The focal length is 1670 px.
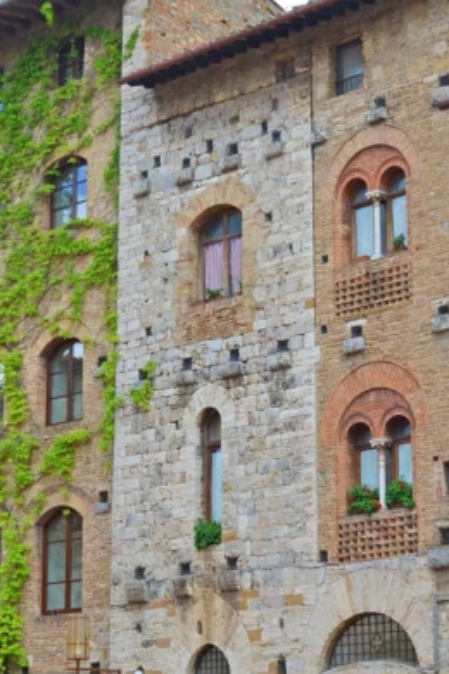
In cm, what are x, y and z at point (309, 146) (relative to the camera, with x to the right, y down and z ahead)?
(145, -323, 2846)

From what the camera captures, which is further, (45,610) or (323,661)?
(45,610)

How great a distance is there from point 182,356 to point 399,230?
4805 millimetres

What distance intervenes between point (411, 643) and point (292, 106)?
9.53 metres

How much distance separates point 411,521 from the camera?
25.5 metres

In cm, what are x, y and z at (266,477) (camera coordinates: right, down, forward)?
(70, 233, 2764)

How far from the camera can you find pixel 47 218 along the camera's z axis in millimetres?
33123

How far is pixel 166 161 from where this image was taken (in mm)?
30936

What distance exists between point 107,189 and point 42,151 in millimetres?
2151

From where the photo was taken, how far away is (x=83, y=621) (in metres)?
29.9

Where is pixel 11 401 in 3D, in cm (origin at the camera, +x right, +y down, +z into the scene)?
(-414, 126, 3246)

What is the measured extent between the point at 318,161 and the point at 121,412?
5.89 m

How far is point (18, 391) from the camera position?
32.5 m

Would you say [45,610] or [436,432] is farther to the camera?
[45,610]

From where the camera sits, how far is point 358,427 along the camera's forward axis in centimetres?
2682

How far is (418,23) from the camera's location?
1079 inches

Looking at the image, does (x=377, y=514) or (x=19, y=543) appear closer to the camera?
(x=377, y=514)

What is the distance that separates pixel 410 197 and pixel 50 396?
9.00 meters

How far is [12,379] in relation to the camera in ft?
107

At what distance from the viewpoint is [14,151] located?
1339 inches

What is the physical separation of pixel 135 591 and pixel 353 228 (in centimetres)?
730
